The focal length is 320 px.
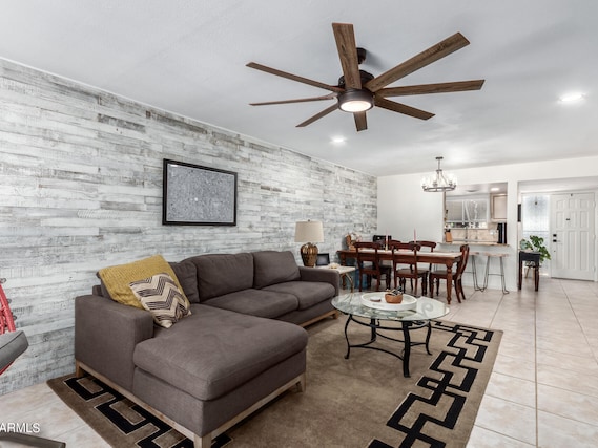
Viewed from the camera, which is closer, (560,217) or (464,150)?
(464,150)

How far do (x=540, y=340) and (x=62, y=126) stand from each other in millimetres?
4816

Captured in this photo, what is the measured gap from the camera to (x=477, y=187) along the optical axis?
6.37 meters

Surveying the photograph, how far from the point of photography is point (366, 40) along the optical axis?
2.00 metres

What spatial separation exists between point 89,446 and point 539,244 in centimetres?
828

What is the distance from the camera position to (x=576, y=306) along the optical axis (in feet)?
15.3

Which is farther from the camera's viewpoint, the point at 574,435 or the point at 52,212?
the point at 52,212

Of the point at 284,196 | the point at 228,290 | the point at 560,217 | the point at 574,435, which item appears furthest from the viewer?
the point at 560,217

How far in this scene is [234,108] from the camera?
3.21 metres

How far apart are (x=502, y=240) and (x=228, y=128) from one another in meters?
5.34

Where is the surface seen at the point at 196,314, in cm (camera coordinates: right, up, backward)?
(-81, -71, -254)

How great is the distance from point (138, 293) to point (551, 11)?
301 cm

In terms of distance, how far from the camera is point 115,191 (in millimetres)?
2860

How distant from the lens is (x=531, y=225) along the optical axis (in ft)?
24.9

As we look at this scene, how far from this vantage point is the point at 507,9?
1.71 metres

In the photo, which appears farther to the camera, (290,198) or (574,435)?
(290,198)

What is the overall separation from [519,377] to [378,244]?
9.53 ft

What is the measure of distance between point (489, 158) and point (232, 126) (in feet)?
13.9

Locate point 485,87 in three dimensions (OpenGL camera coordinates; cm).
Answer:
(155, 114, -268)

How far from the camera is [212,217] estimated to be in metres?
3.68

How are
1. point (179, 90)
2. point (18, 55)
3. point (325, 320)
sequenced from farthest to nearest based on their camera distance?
point (325, 320), point (179, 90), point (18, 55)

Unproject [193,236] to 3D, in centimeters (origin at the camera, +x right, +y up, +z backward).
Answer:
(-114, -14, -352)

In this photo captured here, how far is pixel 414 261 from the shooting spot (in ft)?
16.7
